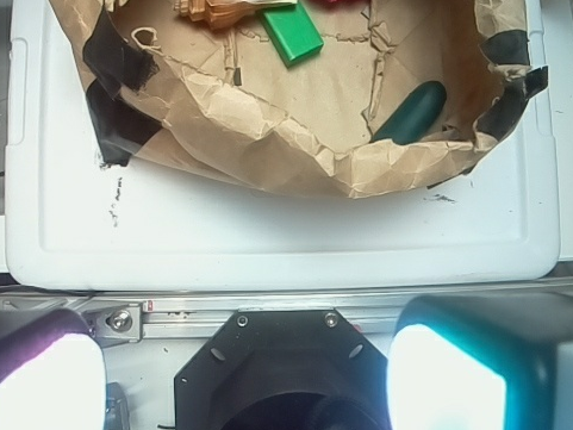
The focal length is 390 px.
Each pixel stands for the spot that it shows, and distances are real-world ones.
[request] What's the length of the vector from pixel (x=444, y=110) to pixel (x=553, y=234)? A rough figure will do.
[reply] 131 millimeters.
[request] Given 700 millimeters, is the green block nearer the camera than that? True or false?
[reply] True.
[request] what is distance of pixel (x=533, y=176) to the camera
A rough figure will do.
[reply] 317 millimeters.
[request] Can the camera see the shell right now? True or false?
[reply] True.
